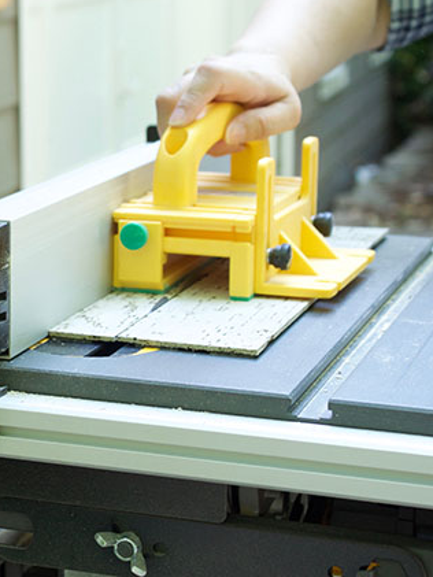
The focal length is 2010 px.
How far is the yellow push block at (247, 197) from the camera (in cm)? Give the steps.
Endpoints: (111, 254), (375, 254)
Physical size ≈ 18.6 cm
Size in the image = 375 - 111 = 264 px
Distance from the camera = focal length × physical size / size in the image = 2010 × 18.6 / 264 = 141.6 cm
